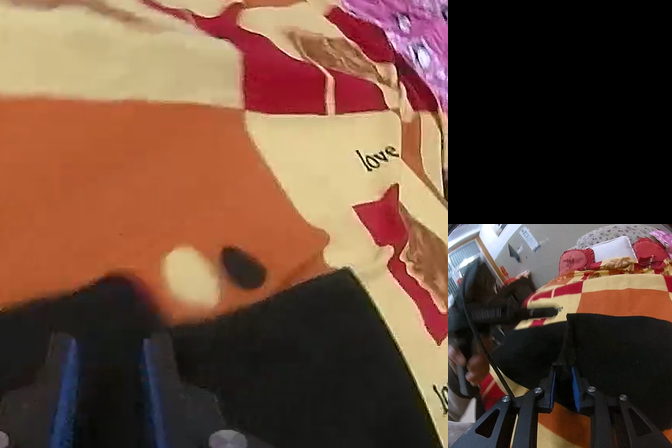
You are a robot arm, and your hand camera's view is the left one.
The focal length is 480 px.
Between pixel (x=353, y=107) and pixel (x=186, y=185), the one closer to the camera is pixel (x=186, y=185).
As far as I can tell, pixel (x=436, y=153) is 748mm from the camera.
Comparing pixel (x=318, y=310) and pixel (x=209, y=244), the smaller distance from the camera belongs to pixel (x=318, y=310).
The direct distance between pixel (x=112, y=212) and pixel (x=186, y=185) works out to 63mm.
Between pixel (x=428, y=65) and pixel (x=112, y=212), the object deeper in the scene is pixel (x=428, y=65).
The distance separating pixel (x=436, y=153) and pixel (x=318, y=310) is roughly 631mm.
The straight-line distance between pixel (x=428, y=65) and pixel (x=353, y=107) is 512mm.
